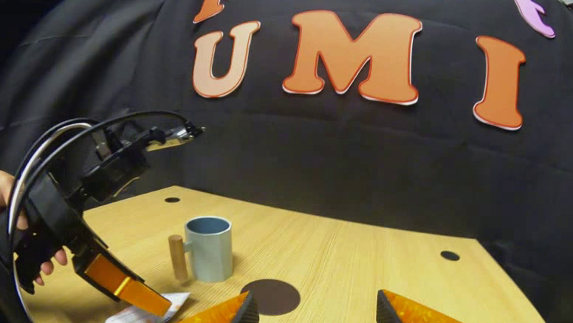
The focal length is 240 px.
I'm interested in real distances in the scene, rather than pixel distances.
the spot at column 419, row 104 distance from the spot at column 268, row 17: 0.534 meters.
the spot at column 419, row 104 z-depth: 0.477 meters.
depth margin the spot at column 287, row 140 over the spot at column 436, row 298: 0.391 meters.
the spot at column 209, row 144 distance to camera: 0.791 meters.
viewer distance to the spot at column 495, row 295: 0.228 meters.
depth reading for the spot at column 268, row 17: 0.613 meters.
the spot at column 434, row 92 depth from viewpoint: 0.453 meters.
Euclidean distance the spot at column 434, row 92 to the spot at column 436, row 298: 0.489 meters.
